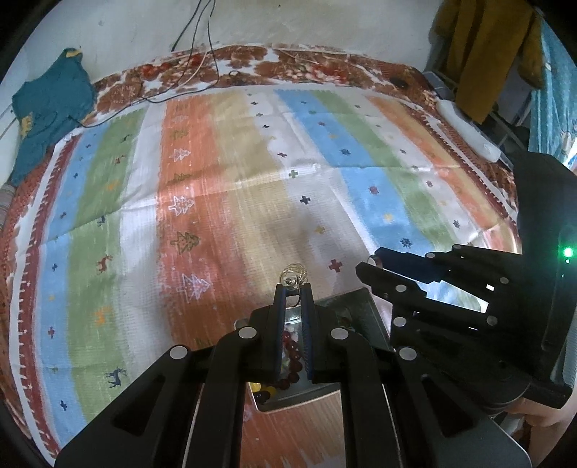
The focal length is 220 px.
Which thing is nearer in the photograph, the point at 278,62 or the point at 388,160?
the point at 388,160

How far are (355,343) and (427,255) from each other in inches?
4.30

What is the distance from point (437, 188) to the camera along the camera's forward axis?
449 millimetres

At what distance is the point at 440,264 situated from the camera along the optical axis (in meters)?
0.13

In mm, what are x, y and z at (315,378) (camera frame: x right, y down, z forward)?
(8, 48, 64)

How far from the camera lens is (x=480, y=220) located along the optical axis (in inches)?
16.68

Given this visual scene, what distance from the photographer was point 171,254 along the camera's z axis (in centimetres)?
26.3

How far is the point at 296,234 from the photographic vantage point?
12.48 inches

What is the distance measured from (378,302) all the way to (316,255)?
10.8cm

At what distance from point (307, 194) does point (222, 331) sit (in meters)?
0.24

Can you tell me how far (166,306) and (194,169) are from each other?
24.2cm

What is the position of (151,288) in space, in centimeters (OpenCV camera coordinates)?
(-17.6, 6.4, 23.2)

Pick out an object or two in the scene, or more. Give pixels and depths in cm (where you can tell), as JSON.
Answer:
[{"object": "shiny metal tray", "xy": [355, 304], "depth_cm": 23.7}, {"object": "teal garment", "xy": [50, 108]}, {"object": "striped cloth", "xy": [223, 187], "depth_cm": 33.8}, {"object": "small gold wire ornament", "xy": [294, 275]}, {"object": "dark red bead bracelet", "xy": [290, 354]}]

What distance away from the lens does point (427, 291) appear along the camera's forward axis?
0.967ft

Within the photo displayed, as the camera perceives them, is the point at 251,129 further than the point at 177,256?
Yes

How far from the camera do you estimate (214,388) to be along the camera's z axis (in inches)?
1.99

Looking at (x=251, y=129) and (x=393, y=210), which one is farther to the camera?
(x=251, y=129)

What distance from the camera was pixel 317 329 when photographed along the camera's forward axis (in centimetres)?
8.2
